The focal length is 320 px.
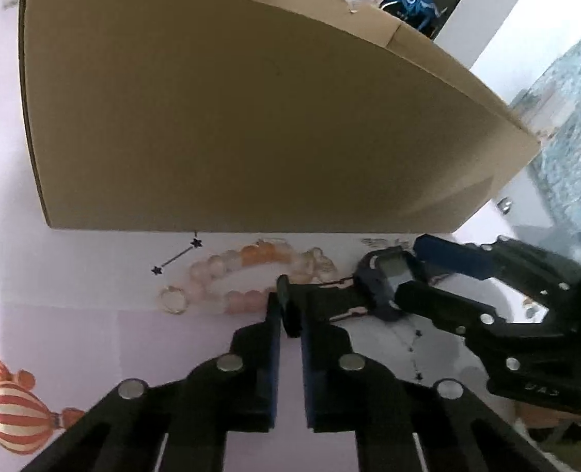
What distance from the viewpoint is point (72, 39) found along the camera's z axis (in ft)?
0.198

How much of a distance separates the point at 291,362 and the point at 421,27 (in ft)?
5.754

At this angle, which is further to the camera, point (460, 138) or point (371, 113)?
point (460, 138)

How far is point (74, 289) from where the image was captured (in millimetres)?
109

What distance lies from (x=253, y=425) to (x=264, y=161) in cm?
9.7

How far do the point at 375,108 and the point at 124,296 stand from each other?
12.8 cm

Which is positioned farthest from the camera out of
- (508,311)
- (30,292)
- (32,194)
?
(508,311)

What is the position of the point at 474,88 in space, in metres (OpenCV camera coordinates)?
(0.161, -0.127, 0.220)

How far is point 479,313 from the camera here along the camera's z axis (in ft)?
0.426

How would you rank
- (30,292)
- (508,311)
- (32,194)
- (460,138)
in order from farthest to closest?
(508,311) > (460,138) > (32,194) > (30,292)

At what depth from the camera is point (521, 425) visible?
16.0 centimetres

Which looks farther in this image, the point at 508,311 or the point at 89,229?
the point at 508,311

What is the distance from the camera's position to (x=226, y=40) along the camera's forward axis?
3.07 inches

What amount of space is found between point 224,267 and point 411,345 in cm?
11.3

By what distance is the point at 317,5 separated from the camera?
0.255m

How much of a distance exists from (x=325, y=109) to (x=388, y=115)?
30 mm

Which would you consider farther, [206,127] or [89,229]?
[89,229]

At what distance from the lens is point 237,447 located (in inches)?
4.01

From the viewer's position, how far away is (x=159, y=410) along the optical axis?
6.4 cm

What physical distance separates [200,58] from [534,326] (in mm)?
178

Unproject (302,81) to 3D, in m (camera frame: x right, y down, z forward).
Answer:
(0.004, -0.052, 0.098)

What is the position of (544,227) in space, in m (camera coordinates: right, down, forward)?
(1.281, -0.026, 1.223)

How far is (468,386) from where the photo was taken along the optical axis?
6.43 inches
